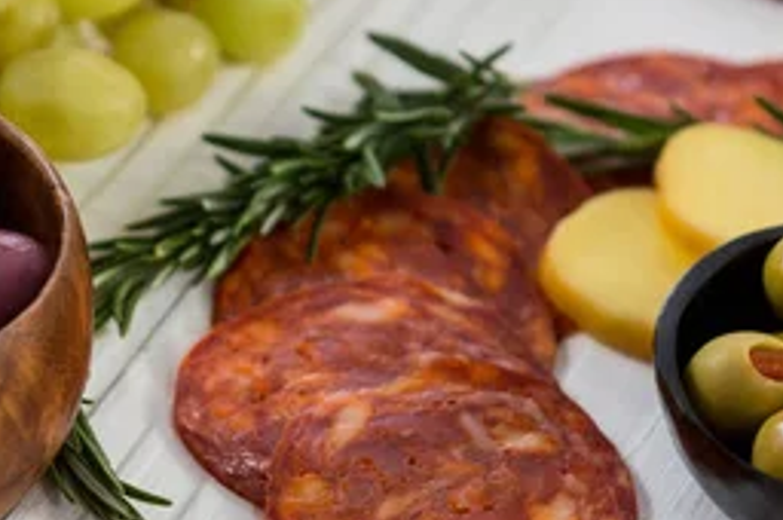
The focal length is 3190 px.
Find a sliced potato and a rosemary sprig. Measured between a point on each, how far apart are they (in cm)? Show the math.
Sliced potato: pixel (744, 185), depth ≈ 63.4 cm
Rosemary sprig: pixel (304, 172), depth ≈ 64.9 cm
Gap in the image plane ≈ 8.6 cm
Depth gap = 64.9 − 63.4 = 1.5 cm
Distance = √(gap in the image plane² + depth gap²) = √(8.6² + 1.5²) = 8.7 cm
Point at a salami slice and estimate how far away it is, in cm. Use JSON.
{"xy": [451, 509], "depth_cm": 57.3}
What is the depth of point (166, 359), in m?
0.614
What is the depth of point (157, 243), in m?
0.633
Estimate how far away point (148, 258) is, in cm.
63.0
